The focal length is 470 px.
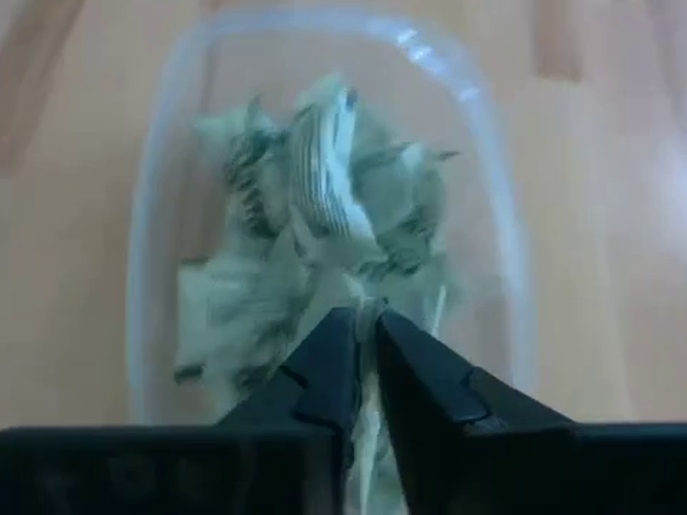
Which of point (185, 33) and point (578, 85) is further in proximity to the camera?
point (578, 85)

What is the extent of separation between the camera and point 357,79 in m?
0.194

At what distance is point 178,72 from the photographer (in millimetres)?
181

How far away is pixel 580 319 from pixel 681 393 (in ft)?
0.142

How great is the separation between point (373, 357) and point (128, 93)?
14.2 centimetres

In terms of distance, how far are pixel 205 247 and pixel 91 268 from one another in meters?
0.038

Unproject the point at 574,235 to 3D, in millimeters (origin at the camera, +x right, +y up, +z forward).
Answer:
(90, 8, 184)

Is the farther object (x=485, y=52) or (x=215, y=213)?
(x=485, y=52)

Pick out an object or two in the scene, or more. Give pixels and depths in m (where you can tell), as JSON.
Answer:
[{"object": "clear tub", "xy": [159, 185]}, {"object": "packet", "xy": [332, 185], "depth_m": 0.115}]

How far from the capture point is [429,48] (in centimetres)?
20.5

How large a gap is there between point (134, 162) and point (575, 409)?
0.177 meters

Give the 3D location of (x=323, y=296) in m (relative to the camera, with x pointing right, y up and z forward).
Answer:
(-0.005, -0.009, 0.111)

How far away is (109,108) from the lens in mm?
171

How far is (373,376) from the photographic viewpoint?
105mm

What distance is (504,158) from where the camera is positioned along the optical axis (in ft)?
0.627

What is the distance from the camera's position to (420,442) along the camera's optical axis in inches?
2.83

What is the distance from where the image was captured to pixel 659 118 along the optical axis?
0.695ft

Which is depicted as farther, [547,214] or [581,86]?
[581,86]
